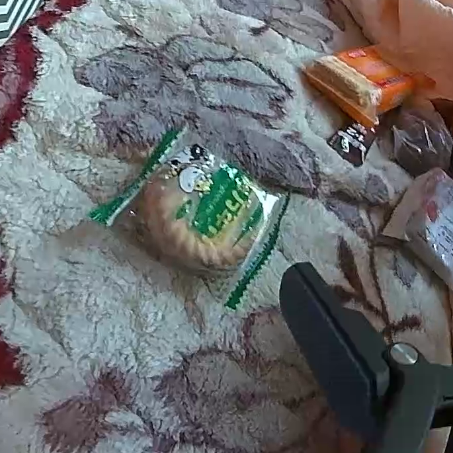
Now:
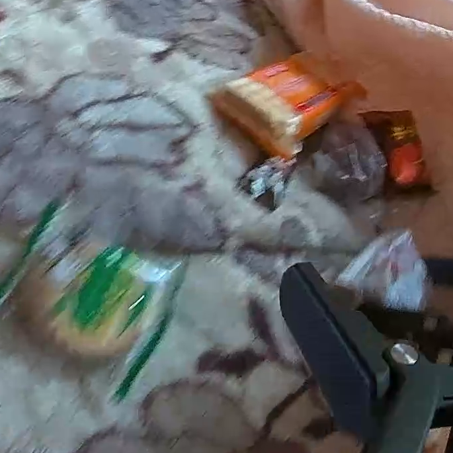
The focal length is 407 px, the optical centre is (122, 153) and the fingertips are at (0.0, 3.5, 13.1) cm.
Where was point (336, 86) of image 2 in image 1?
[409, 74]
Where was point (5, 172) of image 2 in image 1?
[124, 104]
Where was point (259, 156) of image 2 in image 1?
[344, 122]
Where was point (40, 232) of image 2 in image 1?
[159, 153]
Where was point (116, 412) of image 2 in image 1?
[220, 328]
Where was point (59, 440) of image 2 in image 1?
[160, 355]
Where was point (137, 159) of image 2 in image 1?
[243, 108]
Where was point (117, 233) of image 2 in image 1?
[229, 161]
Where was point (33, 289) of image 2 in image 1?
[157, 194]
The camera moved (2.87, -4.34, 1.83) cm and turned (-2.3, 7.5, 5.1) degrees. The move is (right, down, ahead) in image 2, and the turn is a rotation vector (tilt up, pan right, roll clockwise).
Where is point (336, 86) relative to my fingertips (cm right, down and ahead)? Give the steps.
In image 1: (409, 74)
Lens distortion: too large to triangulate
Depth by eye ≈ 26.8 cm
Right of the camera ≈ 15.8 cm
Down from the camera ≈ -4.9 cm
Offset = (right, down, depth) − fingertips = (15.8, -4.9, 26.8) − (0.0, 3.5, 13.1) = (15.8, -8.4, 13.7) cm
Between the fingers? no
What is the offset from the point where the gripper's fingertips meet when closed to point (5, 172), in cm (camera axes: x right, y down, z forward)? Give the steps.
In image 1: (124, 104)
Lens distortion: small
Corrected for the turn = (124, 104) rotated by (2.3, -7.5, -5.1) degrees = (65, 89)
Shift in y = 89 − 172 = -83 px
Pixels from centre = 89 − 153 = -64 px
Depth = (focal length × move down − pixels from centre × move ahead) / shift = (407 × (-4.34) − (-64) × 1.83) / (-83) = (-1766.38 − (-117.12)) / (-83) = -1649.26 / (-83) = 19.9 cm
Right of the camera ≈ -5.9 cm
Down from the camera ≈ 1.0 cm
Offset = (right, down, depth) − fingertips = (-5.9, 1.0, 19.9) − (0.0, 3.5, 13.1) = (-5.9, -2.5, 6.8) cm
Between the fingers? no
